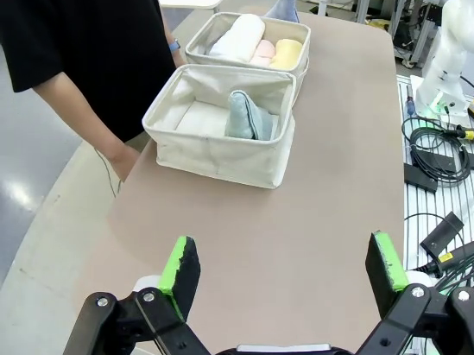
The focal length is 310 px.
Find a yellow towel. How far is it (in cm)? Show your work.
Pixel: (287, 53)
Edge pixels: (275, 52), (299, 57)
Apparent span = √((299 − 275)² + (57 − 52)²) = 25 px
Physical span ≈ 6.5 cm
Distance from the camera = focal length × physical span ÷ apparent span = 310 × 6.5 ÷ 25 = 80.6 cm
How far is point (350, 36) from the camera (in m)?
1.044
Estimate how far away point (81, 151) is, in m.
1.757
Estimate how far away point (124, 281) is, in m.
0.493
